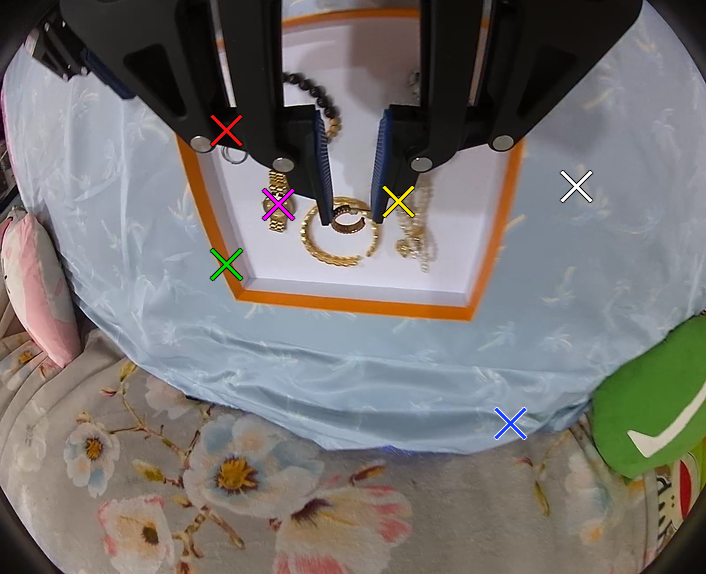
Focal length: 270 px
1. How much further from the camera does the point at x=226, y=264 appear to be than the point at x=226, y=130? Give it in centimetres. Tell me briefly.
About 14.9 centimeters further away.
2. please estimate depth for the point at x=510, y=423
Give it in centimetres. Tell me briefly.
32.0 centimeters.
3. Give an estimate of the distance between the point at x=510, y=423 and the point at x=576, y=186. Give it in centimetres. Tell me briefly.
Around 34.3 centimeters, point to point.
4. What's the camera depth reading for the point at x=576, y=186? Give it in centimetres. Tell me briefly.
Roughly 13.5 centimeters.
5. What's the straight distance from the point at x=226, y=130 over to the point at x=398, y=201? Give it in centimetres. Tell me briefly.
Straight line: 12.9 centimeters.
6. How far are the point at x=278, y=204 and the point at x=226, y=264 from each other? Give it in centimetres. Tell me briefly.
7.2 centimeters
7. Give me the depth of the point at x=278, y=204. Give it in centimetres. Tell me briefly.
I'd estimate 18.6 centimeters.
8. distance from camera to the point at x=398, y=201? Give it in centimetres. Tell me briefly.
Roughly 17.3 centimeters.
